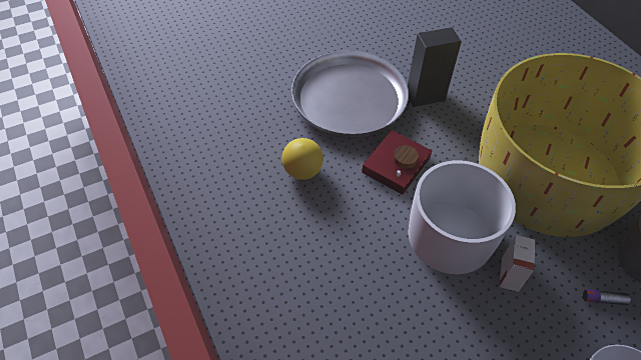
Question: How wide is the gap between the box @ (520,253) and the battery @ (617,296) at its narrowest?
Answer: 2.9 in

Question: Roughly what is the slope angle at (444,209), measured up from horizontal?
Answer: 0 deg

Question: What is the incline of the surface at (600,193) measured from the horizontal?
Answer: 90 deg

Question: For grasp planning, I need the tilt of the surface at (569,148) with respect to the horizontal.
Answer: 0 deg

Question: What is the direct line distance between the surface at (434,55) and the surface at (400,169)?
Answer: 6.6 in

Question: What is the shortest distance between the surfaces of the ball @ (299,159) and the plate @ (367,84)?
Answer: 1.5 in

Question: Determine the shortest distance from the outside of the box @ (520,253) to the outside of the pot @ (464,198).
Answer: 0.4 in

